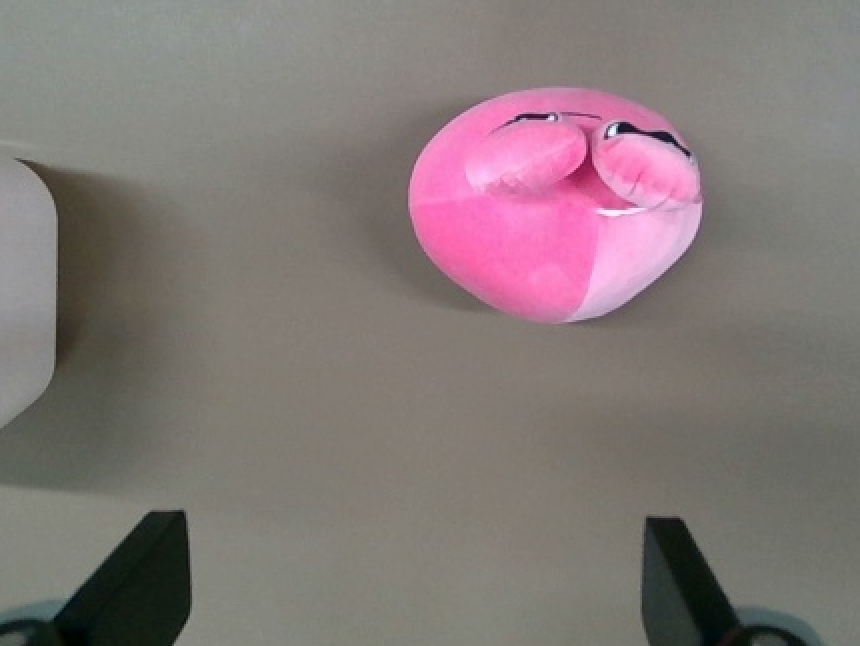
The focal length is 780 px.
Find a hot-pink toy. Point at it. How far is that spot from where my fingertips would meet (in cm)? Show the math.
Where the fingertips would meet: pixel (423, 536), depth ~ 16.4 cm
Hot-pink toy: pixel (557, 197), depth ~ 40.8 cm
Forward = object depth - fingertip depth = 40.8 - 16.4 = 24.4 cm
Right of the fingertips ~ 5.4 cm
Down from the fingertips ~ -9.0 cm
Distance = sqrt(forward**2 + right**2 + down**2) = sqrt(24.4**2 + 5.4**2 + (-9.0)**2) = 26.6 cm
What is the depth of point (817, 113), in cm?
54.9
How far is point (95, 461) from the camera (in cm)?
60.8
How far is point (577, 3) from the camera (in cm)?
54.0
